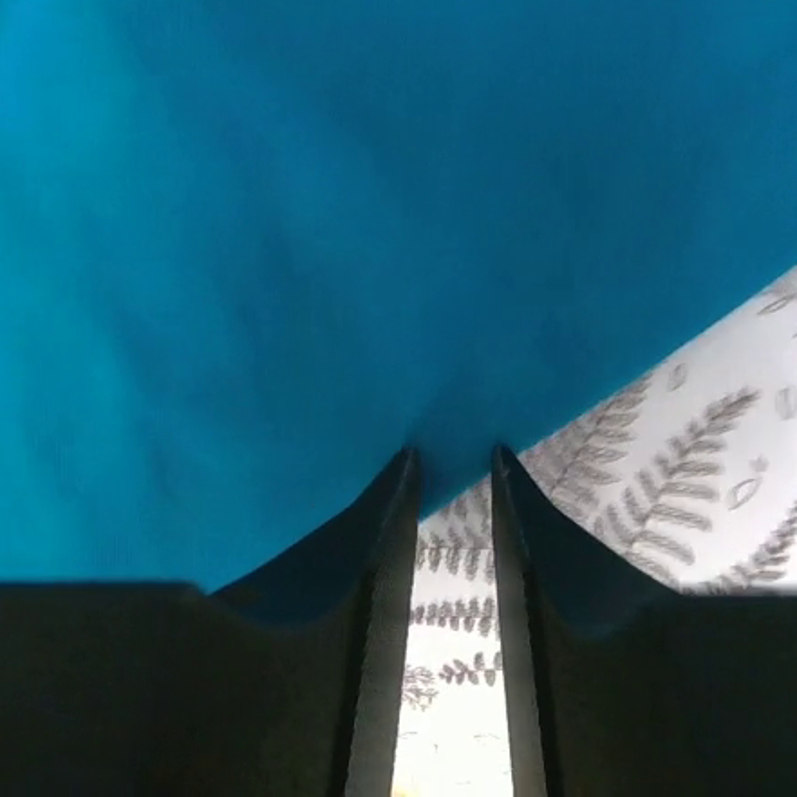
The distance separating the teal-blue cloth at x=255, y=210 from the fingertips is 2.5 in.
